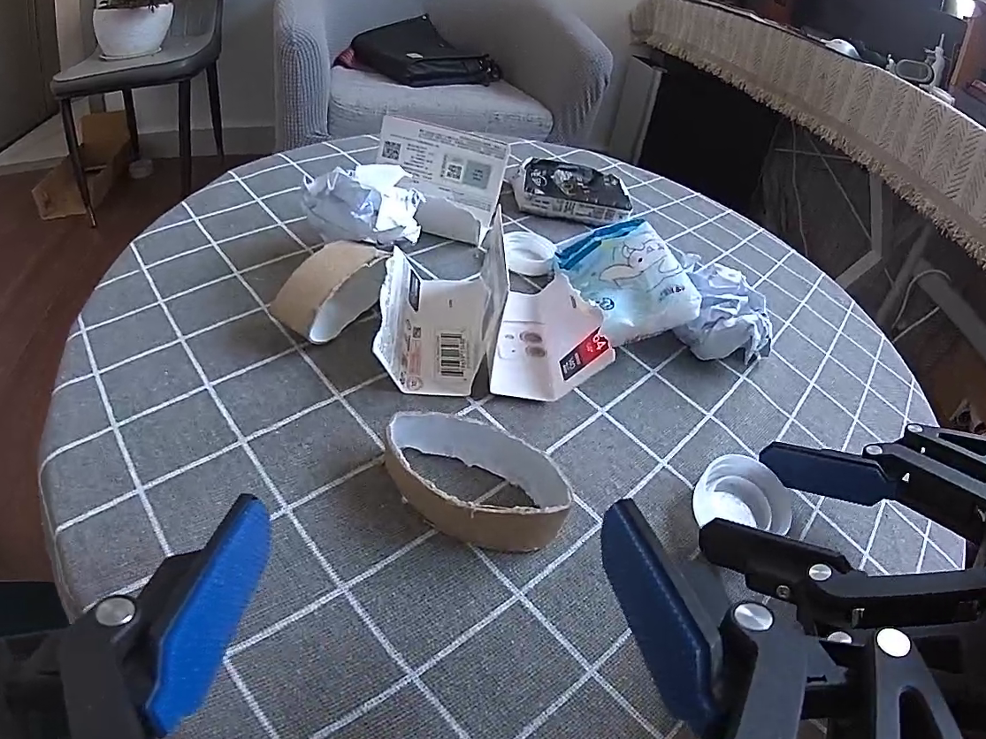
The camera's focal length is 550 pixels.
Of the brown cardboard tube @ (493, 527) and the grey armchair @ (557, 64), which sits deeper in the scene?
grey armchair

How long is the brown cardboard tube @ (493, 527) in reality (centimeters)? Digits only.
5.8

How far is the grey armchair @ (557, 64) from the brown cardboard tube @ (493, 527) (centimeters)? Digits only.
116.6

